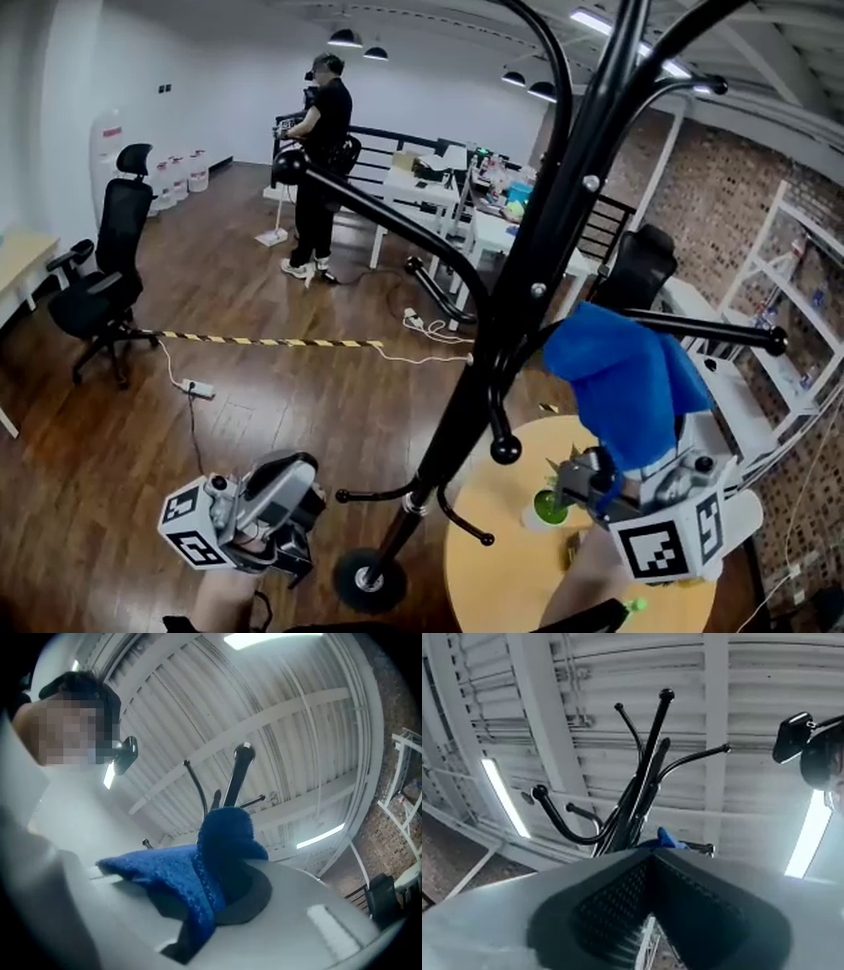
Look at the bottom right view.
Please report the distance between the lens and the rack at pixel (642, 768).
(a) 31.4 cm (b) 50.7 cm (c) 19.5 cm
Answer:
(a) 31.4 cm
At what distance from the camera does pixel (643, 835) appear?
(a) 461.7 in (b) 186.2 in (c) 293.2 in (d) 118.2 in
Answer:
(d) 118.2 in
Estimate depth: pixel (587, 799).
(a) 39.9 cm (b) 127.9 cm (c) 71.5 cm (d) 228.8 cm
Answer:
(d) 228.8 cm
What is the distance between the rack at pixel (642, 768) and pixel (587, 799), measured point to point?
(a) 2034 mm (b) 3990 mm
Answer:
(a) 2034 mm
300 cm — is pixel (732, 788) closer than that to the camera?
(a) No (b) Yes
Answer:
(b) Yes
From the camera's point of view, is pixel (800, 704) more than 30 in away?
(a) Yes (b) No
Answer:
(a) Yes
